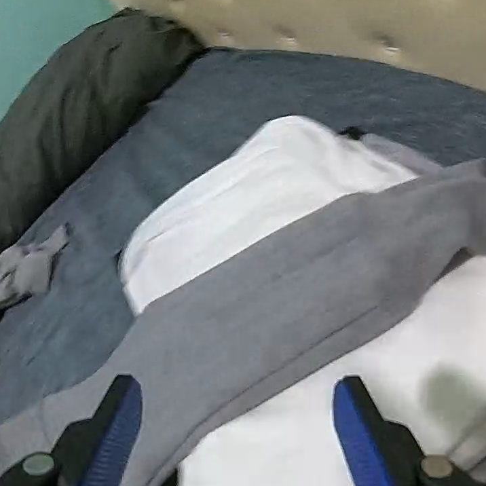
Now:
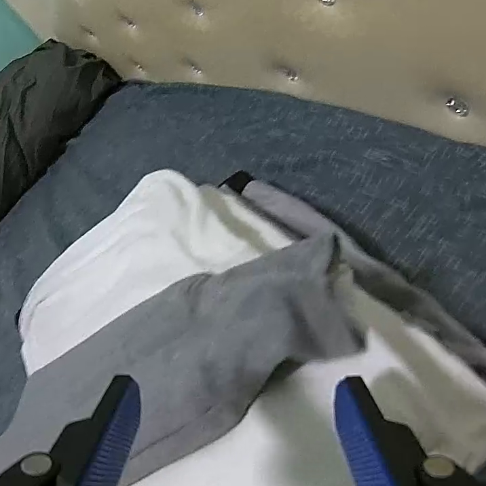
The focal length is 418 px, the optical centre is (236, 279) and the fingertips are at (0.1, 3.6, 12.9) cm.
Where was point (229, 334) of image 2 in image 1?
[408, 231]
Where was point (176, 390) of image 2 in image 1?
[361, 280]
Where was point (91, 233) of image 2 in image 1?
[210, 174]
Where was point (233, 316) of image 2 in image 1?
[410, 217]
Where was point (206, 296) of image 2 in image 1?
[375, 206]
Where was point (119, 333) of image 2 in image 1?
[275, 246]
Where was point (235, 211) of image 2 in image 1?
[366, 153]
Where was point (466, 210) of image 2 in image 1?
out of view
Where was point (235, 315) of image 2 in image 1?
[412, 216]
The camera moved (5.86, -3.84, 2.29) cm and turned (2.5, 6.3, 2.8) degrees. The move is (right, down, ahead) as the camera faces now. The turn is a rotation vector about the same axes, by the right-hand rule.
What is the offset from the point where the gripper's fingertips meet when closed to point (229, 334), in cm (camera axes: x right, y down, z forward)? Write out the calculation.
Same point in image 1: (408, 231)
Lens distortion: too large to triangulate
Depth by eye ~ 16.8 cm
Right of the camera = (x - centre x) * depth / focal length = (229 - 236) * 16.8 / 418 = -0.3 cm
Down from the camera = (y - centre y) * depth / focal length = (334 - 279) * 16.8 / 418 = 2.2 cm
Offset = (right, down, depth) - fingertips = (-0.3, 2.2, 16.8) - (0.1, 3.6, 12.9) = (-0.4, -1.4, 3.9) cm
Between the fingers? no
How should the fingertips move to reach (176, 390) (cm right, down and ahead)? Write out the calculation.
Same point in image 1: (361, 280)
Lens distortion: small
Without the rotation = (361, 280) rotated by (-2.5, -6.3, -2.8) degrees = (313, 293)
Disparity in x = 313 - 176 = 137 px
Pixels from centre = 313 - 236 = 77 px
Depth = (focal length * move right - pixels from centre * move ahead) / disparity = (418 * 5.86 - 77 * 2.29) / 137 = (2449.48 - 176.33) / 137 = 2273.15 / 137 = 16.6 cm
Right of the camera ~ -2.5 cm
Down from the camera ~ 4.6 cm
Offset = (right, down, depth) - fingertips = (-2.5, 4.6, 16.6) - (0.1, 3.6, 12.9) = (-2.6, 1.0, 3.7) cm
Between the fingers? no
